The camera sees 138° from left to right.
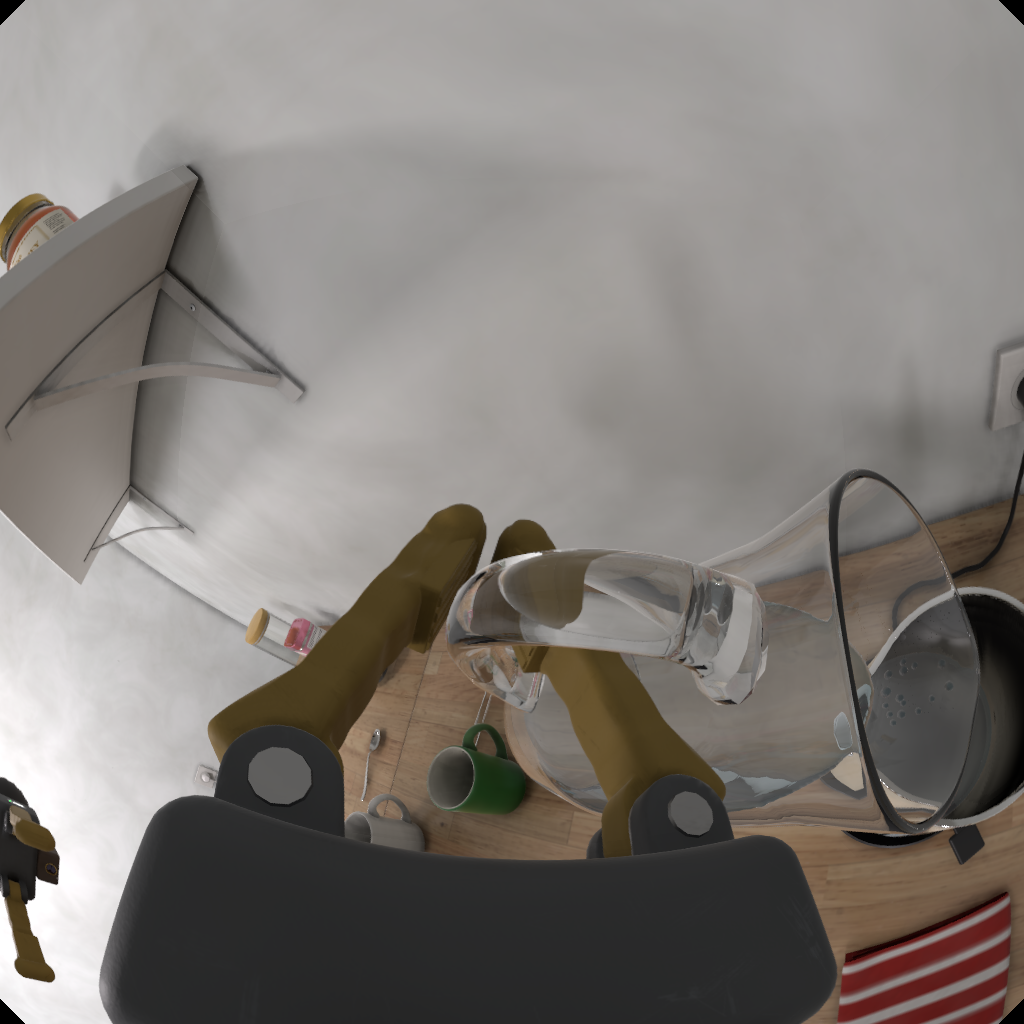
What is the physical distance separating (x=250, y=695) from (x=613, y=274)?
10.20 inches

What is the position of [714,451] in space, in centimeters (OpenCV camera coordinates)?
(16.3, -4.9, 31.5)

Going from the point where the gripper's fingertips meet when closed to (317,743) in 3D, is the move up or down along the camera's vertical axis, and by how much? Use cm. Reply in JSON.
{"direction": "down", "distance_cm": 2.1}

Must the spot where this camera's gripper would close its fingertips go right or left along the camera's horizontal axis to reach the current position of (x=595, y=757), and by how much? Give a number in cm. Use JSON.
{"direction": "right", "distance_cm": 2.7}

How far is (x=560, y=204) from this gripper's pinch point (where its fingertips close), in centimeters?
19.4

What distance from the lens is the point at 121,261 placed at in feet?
0.559

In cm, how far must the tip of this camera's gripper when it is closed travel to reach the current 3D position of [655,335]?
19.7

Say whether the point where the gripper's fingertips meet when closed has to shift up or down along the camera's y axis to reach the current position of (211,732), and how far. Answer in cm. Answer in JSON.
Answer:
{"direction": "down", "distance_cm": 2.1}

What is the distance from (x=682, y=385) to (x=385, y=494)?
33.2 cm

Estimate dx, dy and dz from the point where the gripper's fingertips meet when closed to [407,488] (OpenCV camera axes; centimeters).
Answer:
(-10.3, -3.7, 31.2)

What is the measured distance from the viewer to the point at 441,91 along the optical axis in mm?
143

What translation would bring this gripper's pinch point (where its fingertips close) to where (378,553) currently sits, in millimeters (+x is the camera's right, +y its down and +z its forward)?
(-186, 48, 462)

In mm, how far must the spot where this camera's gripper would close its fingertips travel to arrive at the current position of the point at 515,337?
191

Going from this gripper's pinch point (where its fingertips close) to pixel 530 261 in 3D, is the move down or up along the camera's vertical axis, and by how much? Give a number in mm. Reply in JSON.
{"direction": "up", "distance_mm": 162}

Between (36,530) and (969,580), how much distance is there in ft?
3.214

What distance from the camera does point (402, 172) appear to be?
0.612 ft

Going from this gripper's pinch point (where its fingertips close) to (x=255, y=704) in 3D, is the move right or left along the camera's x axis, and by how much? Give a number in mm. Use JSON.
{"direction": "left", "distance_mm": 32}

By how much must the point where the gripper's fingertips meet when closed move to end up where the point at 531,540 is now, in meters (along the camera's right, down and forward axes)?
(0.014, -0.004, -0.015)

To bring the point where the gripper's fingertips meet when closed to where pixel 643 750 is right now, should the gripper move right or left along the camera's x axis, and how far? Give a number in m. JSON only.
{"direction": "right", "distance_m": 0.034}

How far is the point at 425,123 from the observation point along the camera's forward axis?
16.0 cm
